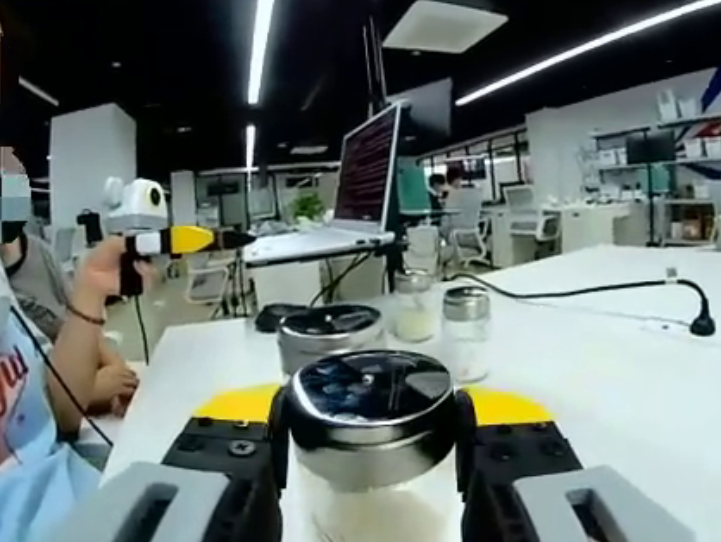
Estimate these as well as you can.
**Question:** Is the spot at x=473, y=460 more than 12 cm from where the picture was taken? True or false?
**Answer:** false

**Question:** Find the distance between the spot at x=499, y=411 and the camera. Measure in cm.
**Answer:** 9.0 cm

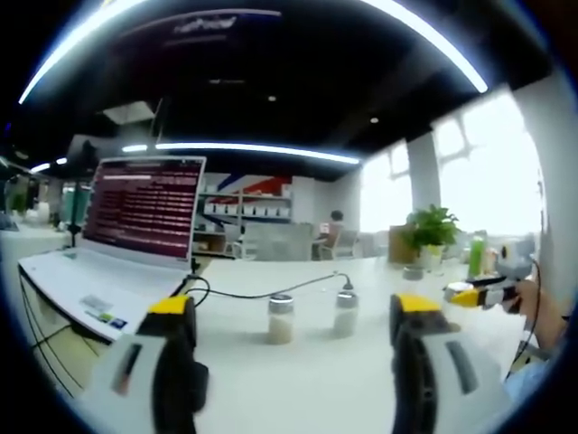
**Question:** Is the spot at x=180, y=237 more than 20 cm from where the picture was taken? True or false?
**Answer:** true

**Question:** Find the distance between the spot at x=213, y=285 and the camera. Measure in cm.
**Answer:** 59.4 cm

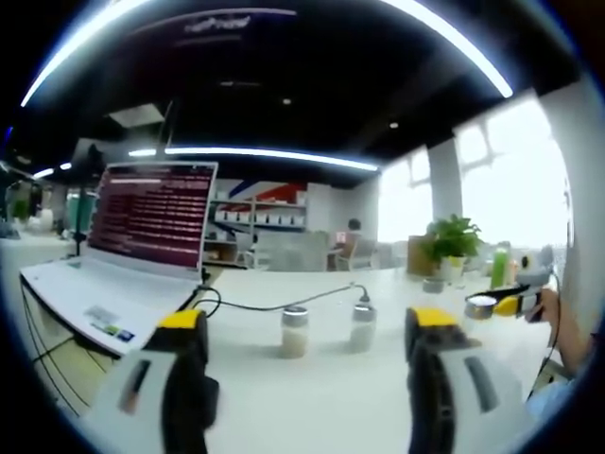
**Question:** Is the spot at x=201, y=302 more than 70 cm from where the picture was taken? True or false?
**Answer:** false

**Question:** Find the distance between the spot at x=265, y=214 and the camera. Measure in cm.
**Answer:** 498.1 cm

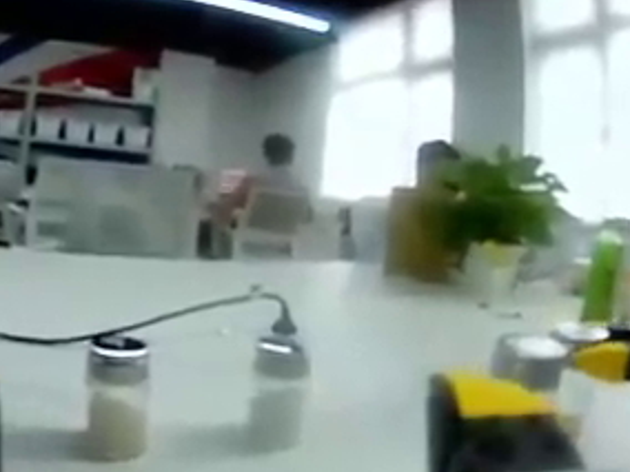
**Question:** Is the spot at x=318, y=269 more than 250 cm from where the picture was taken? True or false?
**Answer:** false

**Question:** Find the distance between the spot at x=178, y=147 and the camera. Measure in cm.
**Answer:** 504.5 cm

